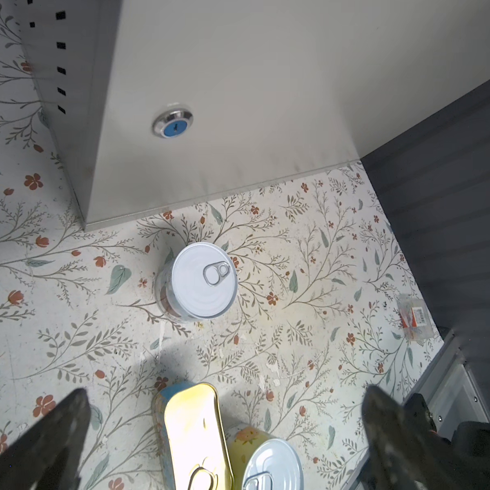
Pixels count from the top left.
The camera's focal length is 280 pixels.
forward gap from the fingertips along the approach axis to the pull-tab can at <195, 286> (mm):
168
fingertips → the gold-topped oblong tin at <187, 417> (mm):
187
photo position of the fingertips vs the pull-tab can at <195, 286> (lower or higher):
lower
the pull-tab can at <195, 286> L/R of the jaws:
left
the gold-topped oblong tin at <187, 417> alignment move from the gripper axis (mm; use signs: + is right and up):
[-32, -156]
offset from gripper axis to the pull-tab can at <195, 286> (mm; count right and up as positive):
[-26, -70]
